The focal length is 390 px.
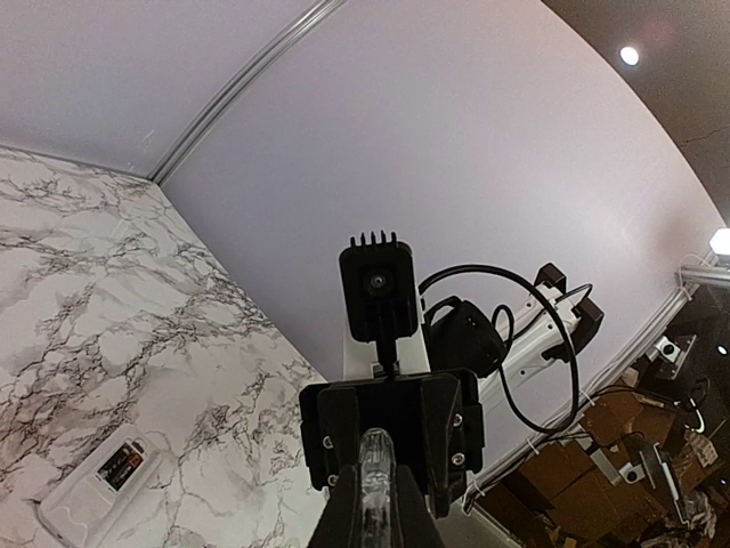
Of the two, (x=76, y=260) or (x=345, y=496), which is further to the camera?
(x=76, y=260)

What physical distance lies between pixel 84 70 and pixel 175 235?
348mm

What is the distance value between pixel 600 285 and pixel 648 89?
1.750 metres

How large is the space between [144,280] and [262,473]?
0.310 metres

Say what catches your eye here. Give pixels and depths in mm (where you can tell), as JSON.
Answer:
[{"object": "clear strip", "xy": [373, 486]}, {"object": "batteries", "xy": [120, 466], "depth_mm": 239}]

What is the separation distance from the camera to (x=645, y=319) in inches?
27.75

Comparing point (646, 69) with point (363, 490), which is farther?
point (646, 69)

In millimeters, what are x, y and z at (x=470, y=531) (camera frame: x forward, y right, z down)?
(655, 200, 506)

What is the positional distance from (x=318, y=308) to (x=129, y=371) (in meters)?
0.456

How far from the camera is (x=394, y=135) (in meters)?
0.740

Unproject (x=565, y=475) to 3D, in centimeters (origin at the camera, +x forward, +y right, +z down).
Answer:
(192.0, 115.9, 116.0)

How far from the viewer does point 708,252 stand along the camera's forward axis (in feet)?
2.190

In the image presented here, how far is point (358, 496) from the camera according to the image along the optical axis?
0.077m

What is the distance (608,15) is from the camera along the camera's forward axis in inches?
56.27

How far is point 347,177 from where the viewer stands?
29.67 inches

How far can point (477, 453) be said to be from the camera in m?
0.200

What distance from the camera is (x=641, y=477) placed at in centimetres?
64.5

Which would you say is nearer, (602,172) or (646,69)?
(602,172)
